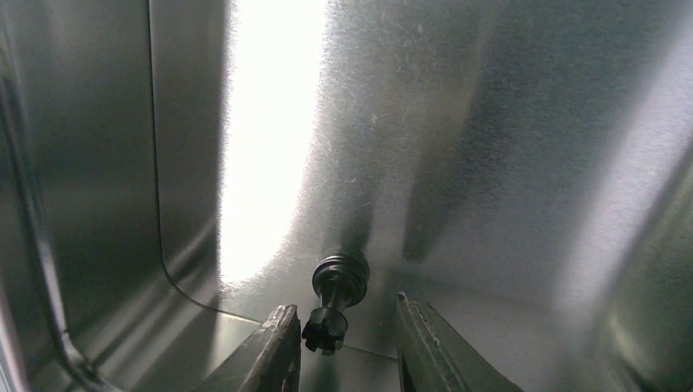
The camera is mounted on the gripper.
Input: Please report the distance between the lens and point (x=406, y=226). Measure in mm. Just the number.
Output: 105
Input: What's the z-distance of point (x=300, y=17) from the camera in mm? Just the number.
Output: 87
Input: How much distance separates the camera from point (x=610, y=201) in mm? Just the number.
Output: 92
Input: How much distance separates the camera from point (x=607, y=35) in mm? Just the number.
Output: 78
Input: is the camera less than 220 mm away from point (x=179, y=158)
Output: yes
